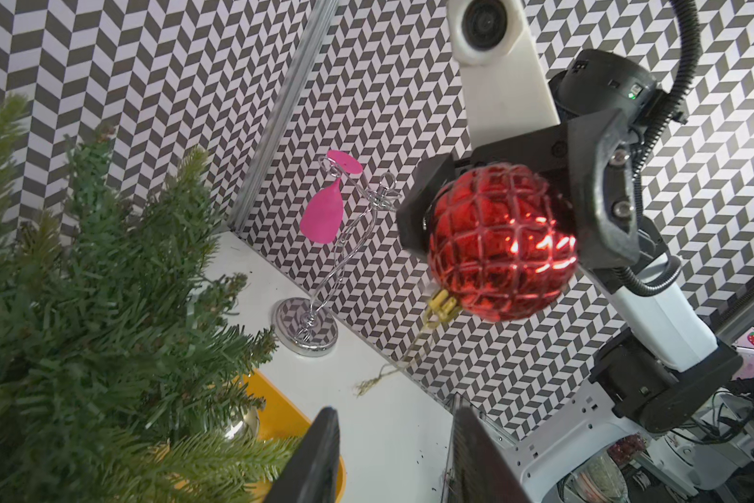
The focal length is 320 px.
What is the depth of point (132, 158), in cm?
53.6
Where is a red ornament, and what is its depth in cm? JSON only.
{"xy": [502, 245], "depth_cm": 10.9}
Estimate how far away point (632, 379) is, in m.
0.380
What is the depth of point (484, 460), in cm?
6.8
